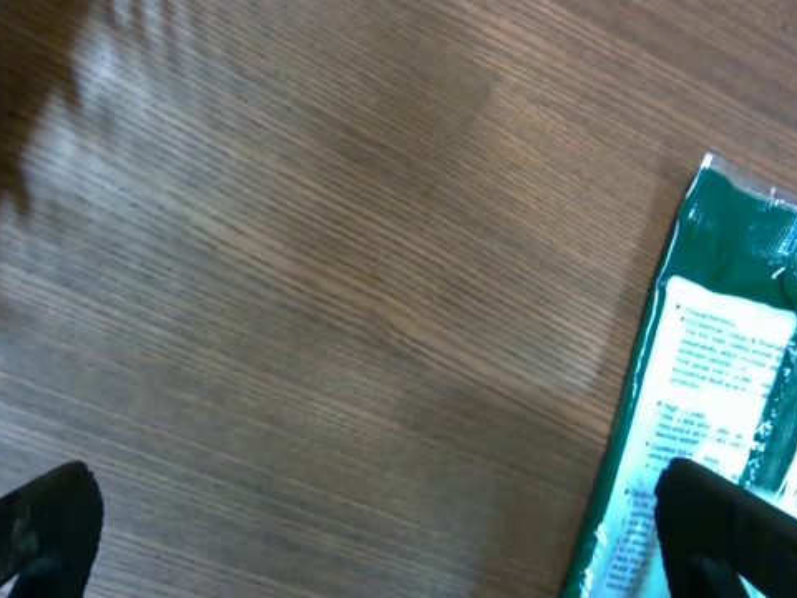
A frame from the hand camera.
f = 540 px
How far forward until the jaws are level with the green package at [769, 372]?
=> 99 millimetres
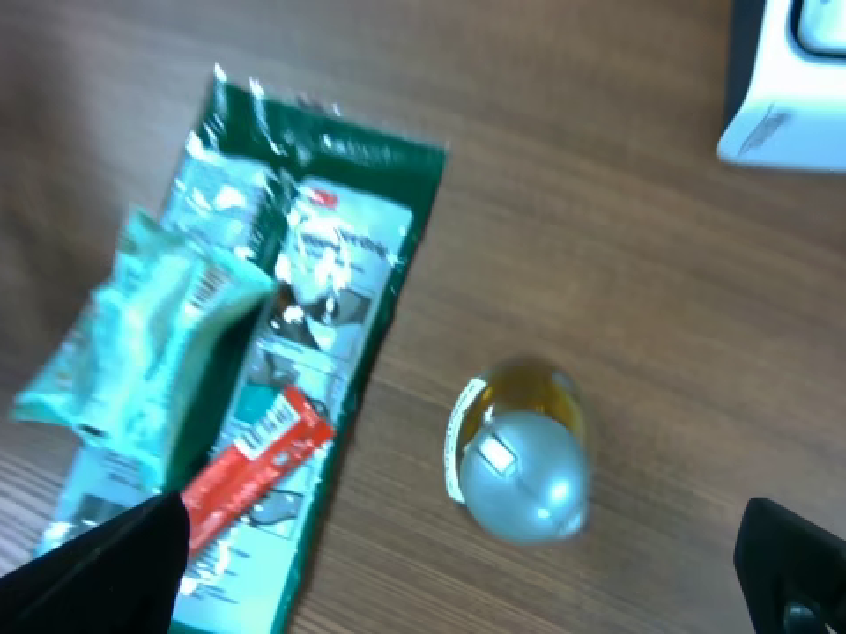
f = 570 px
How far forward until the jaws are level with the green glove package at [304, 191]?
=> 234 millimetres
